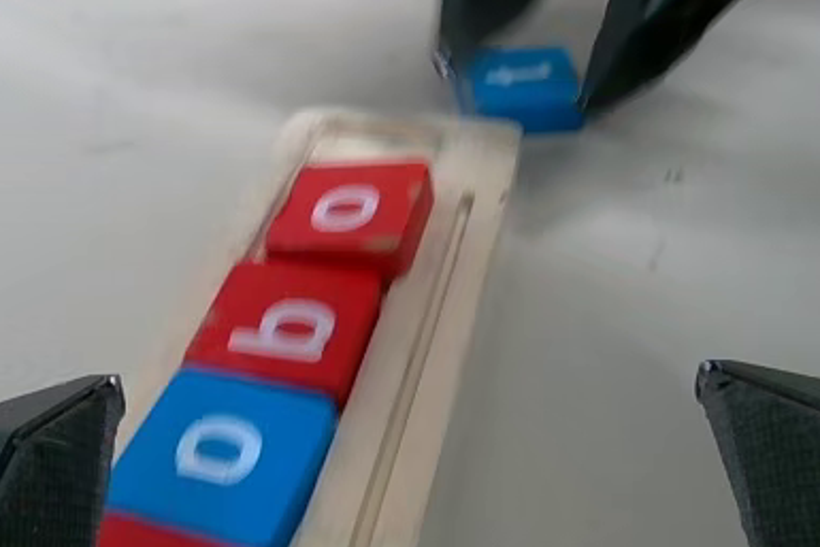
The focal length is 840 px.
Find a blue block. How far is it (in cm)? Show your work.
Location: (222, 462)
Endpoints: (140, 427), (314, 484)
Size in pixels = √((314 − 140)² + (484 − 427)²) = 183 px
Actual size ≈ 3.2 cm
Distance = focal length × actual size ÷ size in pixels = 840 × 3.2 ÷ 183 = 14.7 cm
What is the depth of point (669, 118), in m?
0.214
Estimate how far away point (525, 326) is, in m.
0.166
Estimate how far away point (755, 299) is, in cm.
16.7
